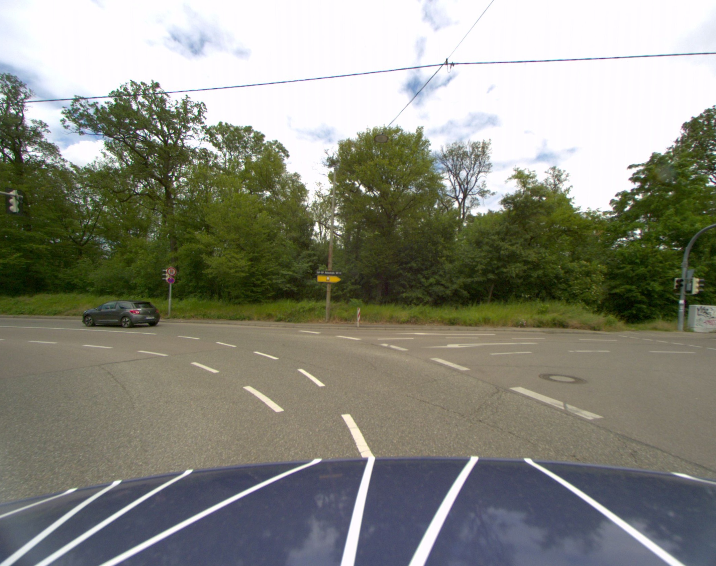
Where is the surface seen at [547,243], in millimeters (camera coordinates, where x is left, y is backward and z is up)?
(-14493, -22779, 2933)

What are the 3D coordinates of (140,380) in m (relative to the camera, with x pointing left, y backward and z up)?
(4.67, -6.67, -2.11)

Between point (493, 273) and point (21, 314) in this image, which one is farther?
point (21, 314)

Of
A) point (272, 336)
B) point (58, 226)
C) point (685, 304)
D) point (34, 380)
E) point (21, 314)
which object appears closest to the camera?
point (34, 380)

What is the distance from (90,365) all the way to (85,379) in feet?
6.03

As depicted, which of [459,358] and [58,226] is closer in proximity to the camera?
[459,358]

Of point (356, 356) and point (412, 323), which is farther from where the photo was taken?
point (412, 323)

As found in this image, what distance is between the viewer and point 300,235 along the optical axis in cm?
2628

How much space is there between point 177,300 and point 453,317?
937 inches

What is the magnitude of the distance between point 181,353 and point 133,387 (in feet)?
13.0

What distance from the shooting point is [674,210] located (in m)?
19.7

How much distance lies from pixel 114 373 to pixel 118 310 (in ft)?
37.6

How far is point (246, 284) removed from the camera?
22533 millimetres

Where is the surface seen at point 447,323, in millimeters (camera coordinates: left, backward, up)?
(-5405, -17734, -2452)

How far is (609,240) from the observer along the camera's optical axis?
25530 mm

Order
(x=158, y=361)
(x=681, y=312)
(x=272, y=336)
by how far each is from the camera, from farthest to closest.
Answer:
(x=681, y=312) > (x=272, y=336) > (x=158, y=361)

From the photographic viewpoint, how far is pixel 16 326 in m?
18.0

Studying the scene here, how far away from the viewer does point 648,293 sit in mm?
20308

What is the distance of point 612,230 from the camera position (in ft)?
79.0

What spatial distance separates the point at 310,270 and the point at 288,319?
6116mm

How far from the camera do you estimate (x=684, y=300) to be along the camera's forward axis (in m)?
16.2

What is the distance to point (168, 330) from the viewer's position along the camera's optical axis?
1615cm

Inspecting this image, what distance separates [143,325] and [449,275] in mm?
18611
